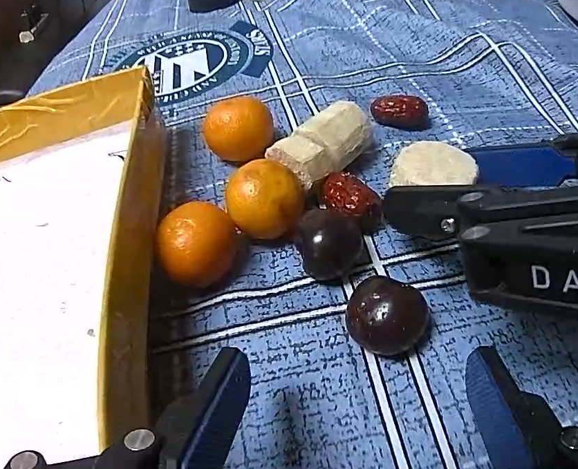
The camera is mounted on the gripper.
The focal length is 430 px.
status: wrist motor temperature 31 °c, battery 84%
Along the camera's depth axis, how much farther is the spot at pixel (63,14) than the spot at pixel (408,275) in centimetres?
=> 107.2
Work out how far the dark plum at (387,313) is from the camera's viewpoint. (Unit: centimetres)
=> 13.4
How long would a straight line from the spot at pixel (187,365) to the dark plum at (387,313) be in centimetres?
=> 7.6
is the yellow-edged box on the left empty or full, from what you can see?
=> the part in view looks empty
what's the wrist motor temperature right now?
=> 31 °c
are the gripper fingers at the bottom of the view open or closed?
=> they're open
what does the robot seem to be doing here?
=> it looks like it's picking up or sorting small food items on a table.
